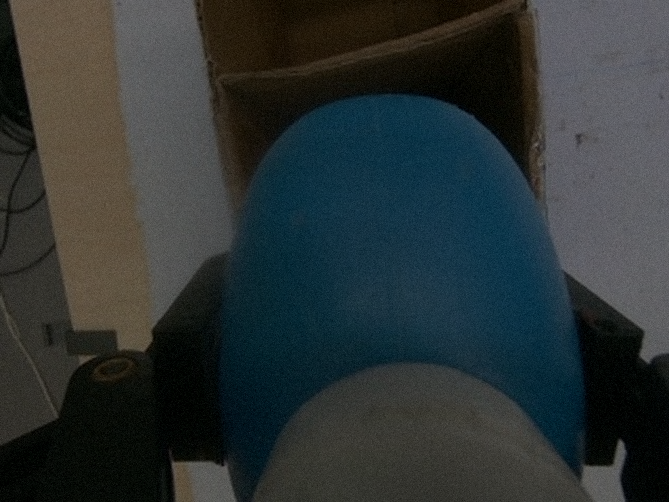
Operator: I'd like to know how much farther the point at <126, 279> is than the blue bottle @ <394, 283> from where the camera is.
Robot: 0.282 metres
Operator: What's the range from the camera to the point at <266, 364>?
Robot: 0.071 metres
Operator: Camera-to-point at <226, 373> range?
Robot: 0.076 metres
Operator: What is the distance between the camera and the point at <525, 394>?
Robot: 0.068 metres
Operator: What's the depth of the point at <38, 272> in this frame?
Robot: 1.031 metres
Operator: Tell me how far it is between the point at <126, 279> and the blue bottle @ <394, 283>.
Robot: 0.330 metres
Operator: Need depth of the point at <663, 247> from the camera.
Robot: 0.291 metres
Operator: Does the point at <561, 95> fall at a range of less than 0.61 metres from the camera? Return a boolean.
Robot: true
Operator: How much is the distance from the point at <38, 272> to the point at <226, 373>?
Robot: 1.165 metres
